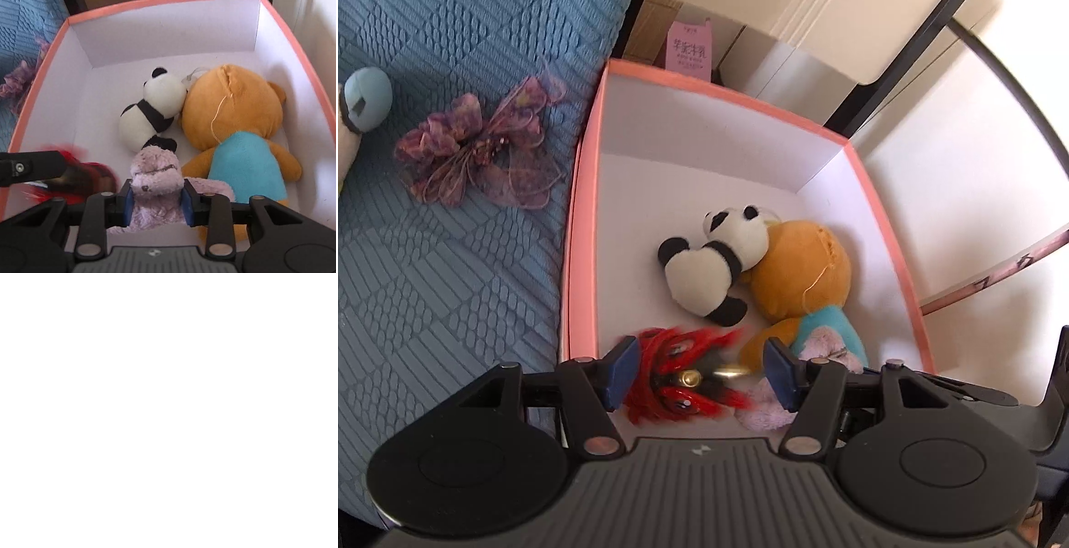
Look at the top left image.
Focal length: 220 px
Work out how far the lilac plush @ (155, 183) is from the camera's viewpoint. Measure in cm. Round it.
The depth is 12 cm.

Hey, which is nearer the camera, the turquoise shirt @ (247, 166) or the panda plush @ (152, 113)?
The turquoise shirt sits closer.

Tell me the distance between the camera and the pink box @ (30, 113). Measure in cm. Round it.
Approximately 21 cm.

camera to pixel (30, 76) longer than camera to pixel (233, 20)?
Yes.

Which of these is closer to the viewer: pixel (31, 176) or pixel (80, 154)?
Looks like pixel (31, 176).

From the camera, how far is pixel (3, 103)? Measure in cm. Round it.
It's roughly 40 cm from the lens.

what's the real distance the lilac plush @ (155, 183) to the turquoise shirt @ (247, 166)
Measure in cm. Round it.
10 cm or so.

